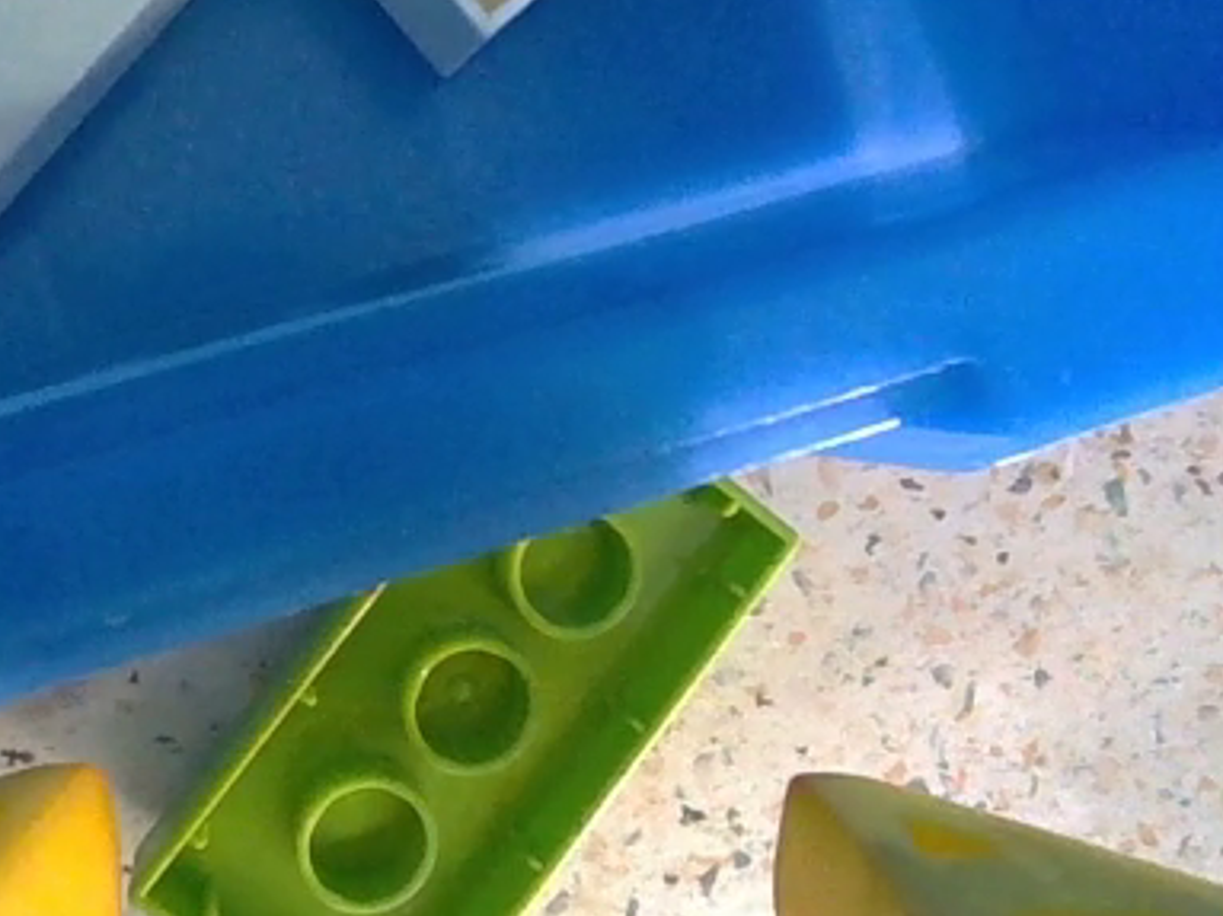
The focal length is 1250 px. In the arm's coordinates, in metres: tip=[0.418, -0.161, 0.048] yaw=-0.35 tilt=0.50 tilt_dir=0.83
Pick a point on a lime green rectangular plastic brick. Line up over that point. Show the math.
Lime green rectangular plastic brick: at (477, 754)
Spot straight below the gripper: (396, 750)
Error right in the picture: about 0.008 m
Error up in the picture: about 0.000 m
Picture right, in the arm's axes = (cos(yaw), sin(yaw)) = (cos(-0.35), sin(-0.35)) = (0.939, -0.343)
Picture up, in the arm's axes = (-sin(yaw), cos(yaw)) = (0.343, 0.939)
Move = error right * picture right + error up * picture up = 0.008 * (0.939, -0.343) + 0.000 * (0.343, 0.939) = (0.008, -0.003) m
Target = tip + move = (0.418, -0.161) + (0.008, -0.003) = (0.426, -0.164) m
Length of the move = sqrt(0.008^2 + (-0.003)^2) = 0.009 m
Lined up already (within 0.02 m)? 0.009 < 0.02, so yes
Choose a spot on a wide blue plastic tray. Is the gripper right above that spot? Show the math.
Wide blue plastic tray: at (365, 419)
Spot straight below the gripper: (396, 750)
Error right in the picture: about -0.008 m
Error up in the picture: about 0.032 m
Picture right, in the arm's axes = (cos(yaw), sin(yaw)) = (cos(-0.35), sin(-0.35)) = (0.939, -0.343)
Picture up, in the arm's axes = (-sin(yaw), cos(yaw)) = (0.343, 0.939)
Move = error right * picture right + error up * picture up = -0.008 * (0.939, -0.343) + 0.032 * (0.343, 0.939) = (0.003, 0.033) m
Target = tip + move = (0.418, -0.161) + (0.003, 0.033) = (0.421, -0.128) m
Length of the move = sqrt(0.003^2 + 0.033^2) = 0.033 m
Lined up (within 0.02 m)? 0.033 >= 0.02, so no
